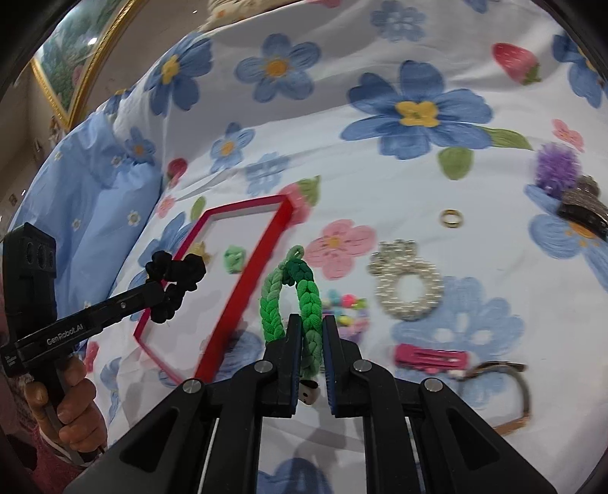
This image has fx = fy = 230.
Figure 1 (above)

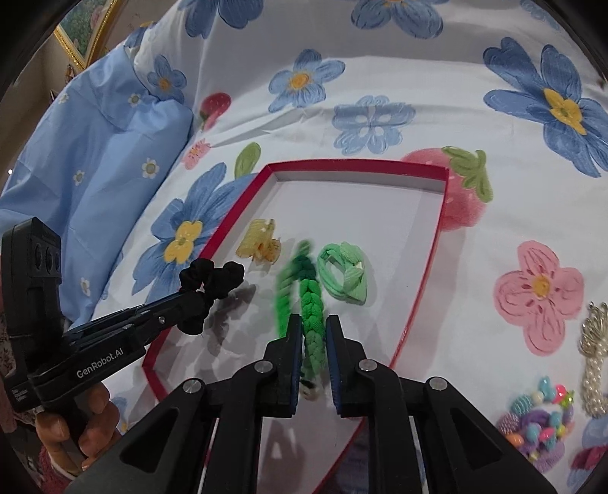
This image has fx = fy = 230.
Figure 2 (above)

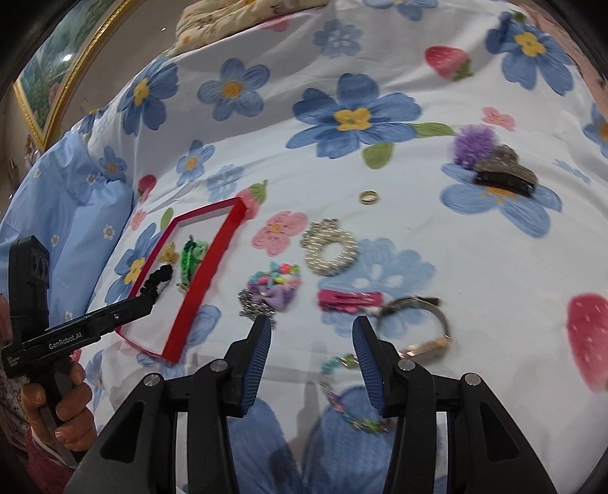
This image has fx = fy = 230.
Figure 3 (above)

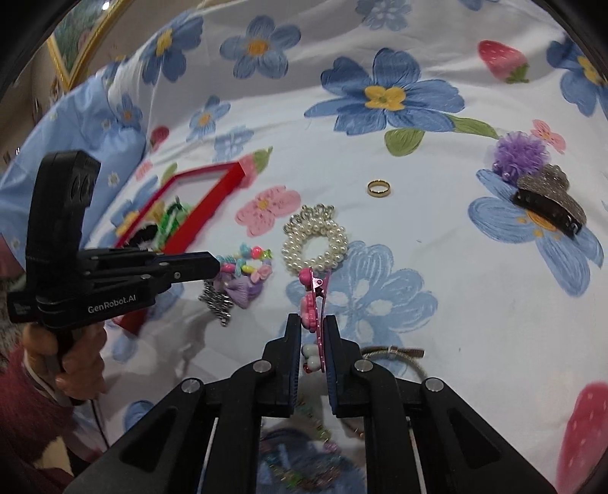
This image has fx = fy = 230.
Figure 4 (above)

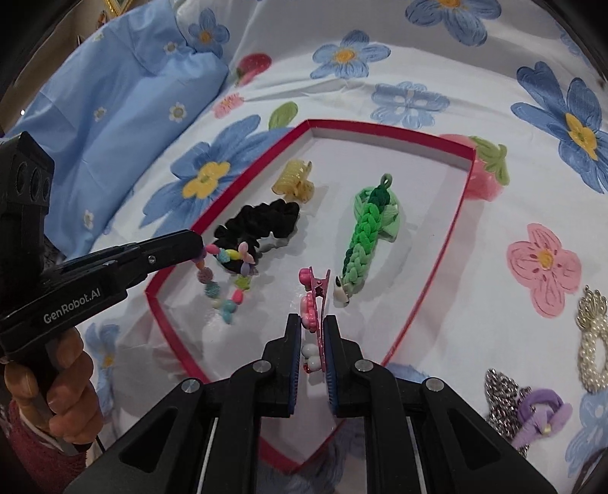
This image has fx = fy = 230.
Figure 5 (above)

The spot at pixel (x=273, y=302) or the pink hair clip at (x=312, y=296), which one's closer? the pink hair clip at (x=312, y=296)
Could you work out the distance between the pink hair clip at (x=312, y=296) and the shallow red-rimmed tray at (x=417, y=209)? 12 cm
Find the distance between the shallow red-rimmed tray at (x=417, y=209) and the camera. 18 cm
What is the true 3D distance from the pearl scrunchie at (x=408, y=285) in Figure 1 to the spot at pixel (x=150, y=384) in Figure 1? 35 cm
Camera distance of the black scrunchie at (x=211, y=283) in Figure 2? 17 cm
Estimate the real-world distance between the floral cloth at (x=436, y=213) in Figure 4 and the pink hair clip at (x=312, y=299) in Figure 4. 14 cm
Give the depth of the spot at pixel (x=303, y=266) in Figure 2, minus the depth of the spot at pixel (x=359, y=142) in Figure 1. -21 cm
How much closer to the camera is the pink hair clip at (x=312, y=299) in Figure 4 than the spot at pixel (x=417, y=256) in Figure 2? 4 cm
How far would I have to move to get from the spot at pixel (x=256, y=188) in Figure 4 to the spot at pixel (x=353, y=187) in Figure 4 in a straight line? 14 cm
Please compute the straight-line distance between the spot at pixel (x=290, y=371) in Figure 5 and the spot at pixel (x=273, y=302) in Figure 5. 10 cm
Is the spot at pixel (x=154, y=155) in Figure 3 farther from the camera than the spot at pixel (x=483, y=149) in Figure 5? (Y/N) Y
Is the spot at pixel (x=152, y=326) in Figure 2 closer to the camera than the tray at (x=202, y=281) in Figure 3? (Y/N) Y
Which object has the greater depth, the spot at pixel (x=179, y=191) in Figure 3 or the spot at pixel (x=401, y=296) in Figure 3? the spot at pixel (x=179, y=191) in Figure 3
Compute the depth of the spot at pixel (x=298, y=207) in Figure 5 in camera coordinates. 20 cm
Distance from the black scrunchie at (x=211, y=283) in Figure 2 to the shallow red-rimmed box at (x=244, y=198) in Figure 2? 13 cm
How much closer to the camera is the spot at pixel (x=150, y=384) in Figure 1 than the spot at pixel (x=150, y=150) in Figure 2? 17 cm
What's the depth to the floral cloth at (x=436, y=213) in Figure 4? 18 cm
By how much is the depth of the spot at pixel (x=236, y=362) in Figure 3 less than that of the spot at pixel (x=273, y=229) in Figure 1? 22 cm
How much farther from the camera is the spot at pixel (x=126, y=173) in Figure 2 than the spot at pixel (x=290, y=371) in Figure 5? 31 cm
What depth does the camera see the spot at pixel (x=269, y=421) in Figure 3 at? 15 cm
